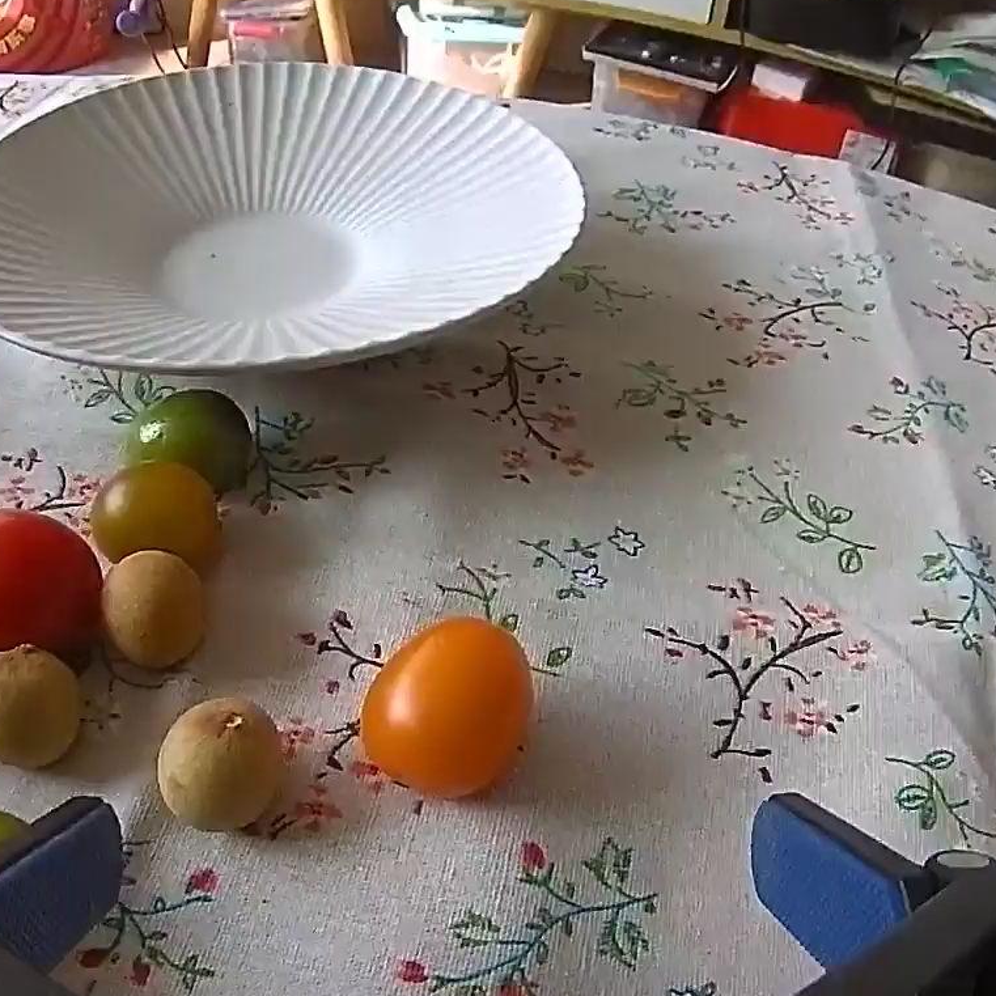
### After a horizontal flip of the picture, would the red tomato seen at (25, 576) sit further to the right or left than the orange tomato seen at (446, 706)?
right

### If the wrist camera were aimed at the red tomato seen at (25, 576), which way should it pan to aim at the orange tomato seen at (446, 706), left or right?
right

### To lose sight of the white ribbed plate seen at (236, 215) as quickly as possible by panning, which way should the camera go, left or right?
right

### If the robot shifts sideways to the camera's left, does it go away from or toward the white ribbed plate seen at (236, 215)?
toward

